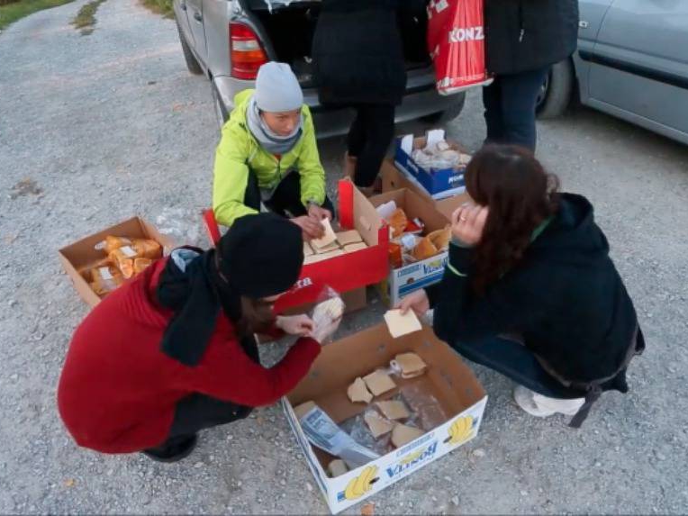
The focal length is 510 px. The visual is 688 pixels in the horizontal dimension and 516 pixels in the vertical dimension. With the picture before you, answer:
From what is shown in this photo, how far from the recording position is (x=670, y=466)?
1827 millimetres

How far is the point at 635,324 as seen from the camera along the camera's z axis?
5.50ft

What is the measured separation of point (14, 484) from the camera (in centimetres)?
197

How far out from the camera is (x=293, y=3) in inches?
113

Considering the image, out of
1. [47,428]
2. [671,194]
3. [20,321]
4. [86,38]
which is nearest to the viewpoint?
[47,428]

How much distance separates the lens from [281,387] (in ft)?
5.38

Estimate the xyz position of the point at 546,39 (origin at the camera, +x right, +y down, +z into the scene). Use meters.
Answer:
(1.02, -1.11, 2.55)

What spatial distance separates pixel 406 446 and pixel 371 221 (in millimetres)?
996

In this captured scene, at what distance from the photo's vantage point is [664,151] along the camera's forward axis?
145 inches

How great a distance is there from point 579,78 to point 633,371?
2.50 meters

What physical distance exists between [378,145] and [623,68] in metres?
1.84

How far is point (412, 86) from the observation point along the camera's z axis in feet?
10.6

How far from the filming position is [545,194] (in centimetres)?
141

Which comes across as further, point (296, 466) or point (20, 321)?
point (20, 321)

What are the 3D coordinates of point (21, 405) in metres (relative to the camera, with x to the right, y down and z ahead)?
(-1.40, 0.64, 2.26)

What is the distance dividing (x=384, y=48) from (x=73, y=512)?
94.4 inches

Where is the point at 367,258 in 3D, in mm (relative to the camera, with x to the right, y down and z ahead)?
(104, 0, 2199)

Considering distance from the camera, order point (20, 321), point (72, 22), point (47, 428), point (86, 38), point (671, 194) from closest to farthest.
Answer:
point (47, 428), point (20, 321), point (671, 194), point (86, 38), point (72, 22)

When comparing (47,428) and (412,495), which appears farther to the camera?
(47,428)

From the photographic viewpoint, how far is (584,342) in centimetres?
156

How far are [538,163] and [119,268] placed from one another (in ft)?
6.95

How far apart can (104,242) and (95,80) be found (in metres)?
4.46
